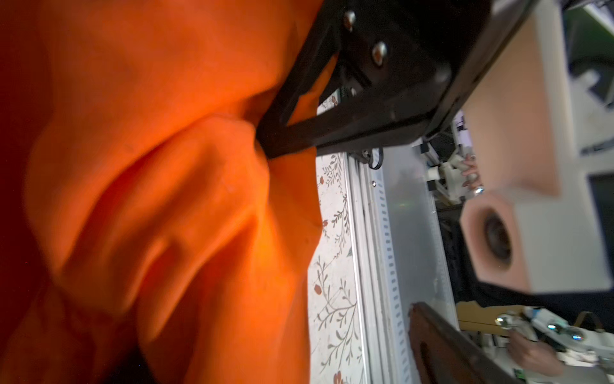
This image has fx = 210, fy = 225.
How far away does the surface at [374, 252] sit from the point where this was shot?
roughly 30.0 centimeters
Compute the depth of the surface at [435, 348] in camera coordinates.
roughly 7.4 centimeters
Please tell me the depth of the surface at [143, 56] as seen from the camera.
roughly 5.8 centimeters
